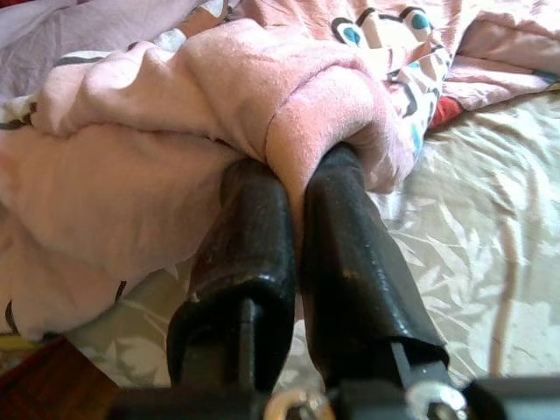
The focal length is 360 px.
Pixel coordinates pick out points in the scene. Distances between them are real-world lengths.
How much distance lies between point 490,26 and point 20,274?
595 millimetres

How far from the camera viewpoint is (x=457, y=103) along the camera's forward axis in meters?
0.42

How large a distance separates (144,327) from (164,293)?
0.03 m

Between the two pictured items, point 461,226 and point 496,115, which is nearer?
point 461,226

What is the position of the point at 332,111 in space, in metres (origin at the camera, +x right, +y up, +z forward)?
(0.012, 0.021, 0.076)

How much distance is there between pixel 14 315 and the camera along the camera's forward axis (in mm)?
276

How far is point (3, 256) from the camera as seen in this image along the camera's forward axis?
0.28 meters

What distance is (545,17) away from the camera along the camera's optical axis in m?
0.54

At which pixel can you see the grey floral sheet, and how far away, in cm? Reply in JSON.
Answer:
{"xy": [455, 254], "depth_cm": 35.4}

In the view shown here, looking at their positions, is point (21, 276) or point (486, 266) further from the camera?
point (486, 266)

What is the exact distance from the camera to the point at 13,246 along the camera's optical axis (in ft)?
0.92

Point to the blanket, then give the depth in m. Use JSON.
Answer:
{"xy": [289, 97], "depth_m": 0.075}

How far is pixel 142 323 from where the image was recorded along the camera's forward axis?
30.3 cm

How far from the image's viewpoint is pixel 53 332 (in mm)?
292

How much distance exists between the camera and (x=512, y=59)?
0.47 meters

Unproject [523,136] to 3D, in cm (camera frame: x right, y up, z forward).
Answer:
(32.0, 9.0, 44.4)

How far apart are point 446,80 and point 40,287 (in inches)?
19.41

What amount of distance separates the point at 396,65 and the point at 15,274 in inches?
17.22

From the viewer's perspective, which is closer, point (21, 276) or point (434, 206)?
point (21, 276)
